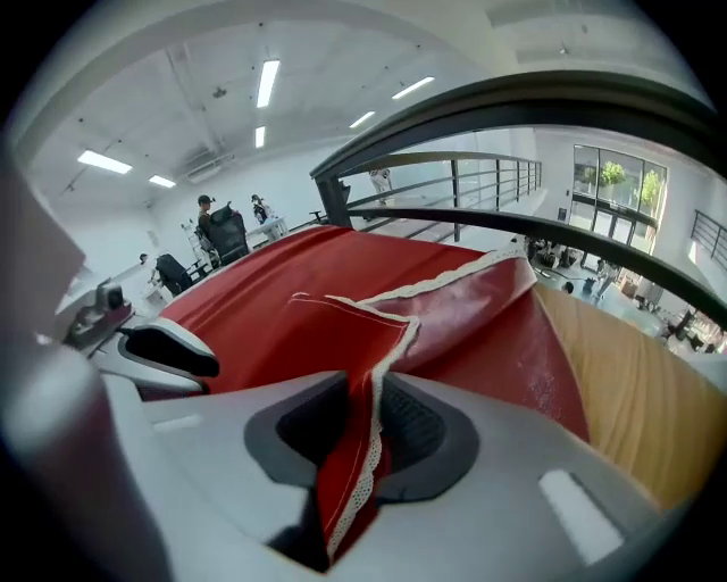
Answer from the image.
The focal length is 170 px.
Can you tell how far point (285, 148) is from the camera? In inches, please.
roughly 175.0 inches

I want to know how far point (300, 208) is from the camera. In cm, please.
roughly 556.5 centimeters

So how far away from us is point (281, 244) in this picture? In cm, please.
roughly 58.4 centimeters

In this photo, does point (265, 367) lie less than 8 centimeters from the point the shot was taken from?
no

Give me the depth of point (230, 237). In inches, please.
roughly 56.5 inches

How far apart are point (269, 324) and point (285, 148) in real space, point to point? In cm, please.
roughly 677.7 centimeters

